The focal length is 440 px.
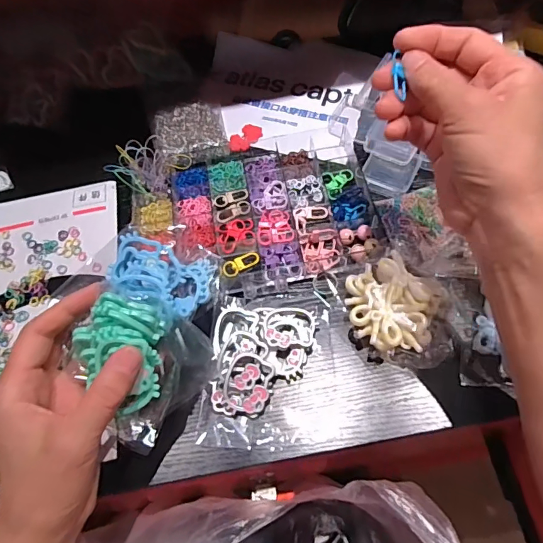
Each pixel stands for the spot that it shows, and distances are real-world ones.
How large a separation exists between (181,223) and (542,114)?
0.947 feet

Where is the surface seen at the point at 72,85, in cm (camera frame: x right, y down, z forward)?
(-21.6, -20.3, 47.7)

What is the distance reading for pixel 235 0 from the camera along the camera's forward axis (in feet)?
1.548

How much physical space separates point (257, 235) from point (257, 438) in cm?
16.1

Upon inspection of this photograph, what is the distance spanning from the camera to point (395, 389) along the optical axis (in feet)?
1.068

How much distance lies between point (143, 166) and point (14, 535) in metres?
0.278

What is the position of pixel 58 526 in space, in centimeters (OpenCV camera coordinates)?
(-11.9, 14.3, 26.8)

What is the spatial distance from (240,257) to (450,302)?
0.173 m

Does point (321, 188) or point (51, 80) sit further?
point (51, 80)

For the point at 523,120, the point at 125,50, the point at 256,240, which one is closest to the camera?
the point at 523,120

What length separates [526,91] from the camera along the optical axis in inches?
8.85

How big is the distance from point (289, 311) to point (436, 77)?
0.195m

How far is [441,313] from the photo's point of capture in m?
0.330

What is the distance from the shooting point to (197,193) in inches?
16.14

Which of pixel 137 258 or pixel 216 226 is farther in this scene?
pixel 216 226

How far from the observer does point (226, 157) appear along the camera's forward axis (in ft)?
1.395

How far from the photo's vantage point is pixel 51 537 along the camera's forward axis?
0.268 m

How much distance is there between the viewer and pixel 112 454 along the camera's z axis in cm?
32.5

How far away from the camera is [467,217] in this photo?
9.51 inches

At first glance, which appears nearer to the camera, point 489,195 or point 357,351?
point 489,195

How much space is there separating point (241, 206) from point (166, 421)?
188mm

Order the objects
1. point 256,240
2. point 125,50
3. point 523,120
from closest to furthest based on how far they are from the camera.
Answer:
1. point 523,120
2. point 256,240
3. point 125,50

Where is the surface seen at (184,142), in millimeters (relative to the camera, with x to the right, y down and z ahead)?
(-85, -126, 426)
